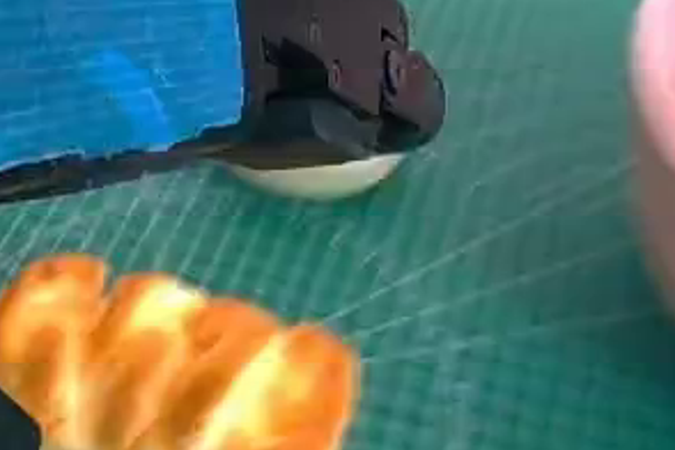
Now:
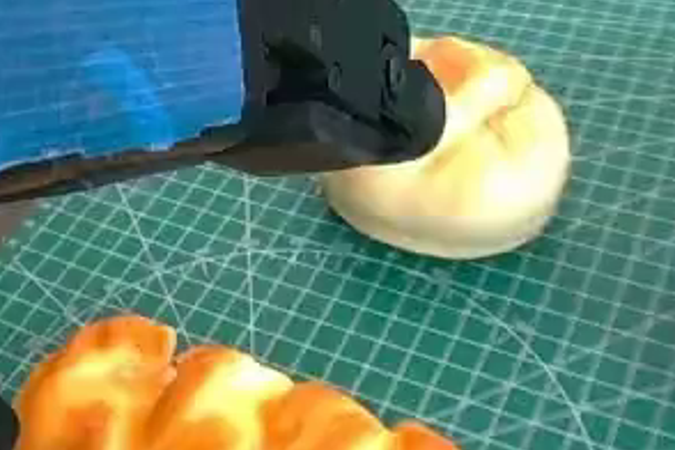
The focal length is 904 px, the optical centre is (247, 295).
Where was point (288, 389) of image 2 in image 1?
[205, 305]
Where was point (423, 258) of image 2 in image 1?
[300, 198]
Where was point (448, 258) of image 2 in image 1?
[322, 197]
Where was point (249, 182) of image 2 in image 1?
hidden
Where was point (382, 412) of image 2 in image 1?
[280, 316]
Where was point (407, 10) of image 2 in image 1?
out of view
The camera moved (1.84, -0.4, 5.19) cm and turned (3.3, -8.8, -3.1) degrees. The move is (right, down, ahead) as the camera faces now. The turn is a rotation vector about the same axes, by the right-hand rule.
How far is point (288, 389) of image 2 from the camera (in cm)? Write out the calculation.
Same point in image 1: (205, 305)
Lens distortion: small
With the camera's turn undone = (205, 305) rotated by (-3.3, 8.8, 3.1) degrees = (342, 359)
Shift in x = 342 − 288 = 54 px
Pixels from centre = 342 − 247 = 95 px
Depth = (focal length × move right − pixels from centre × move ahead) / shift = (904 × 1.84 − 95 × 5.19) / 54 = (1663.36 − 493.05) / 54 = 1170.31 / 54 = 21.7 cm
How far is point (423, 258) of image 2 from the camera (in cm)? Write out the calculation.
Same point in image 1: (300, 198)
Lens distortion: small
With the camera's turn undone = (300, 198) rotated by (-3.3, 8.8, 3.1) degrees = (445, 256)
Shift in x = 445 − 423 = 22 px
Pixels from centre = 445 − 247 = 198 px
Depth = (focal length × move right − pixels from centre × move ahead) / shift = (904 × 1.84 − 198 × 5.19) / 22 = (1663.36 − 1027.62) / 22 = 635.74 / 22 = 28.9 cm
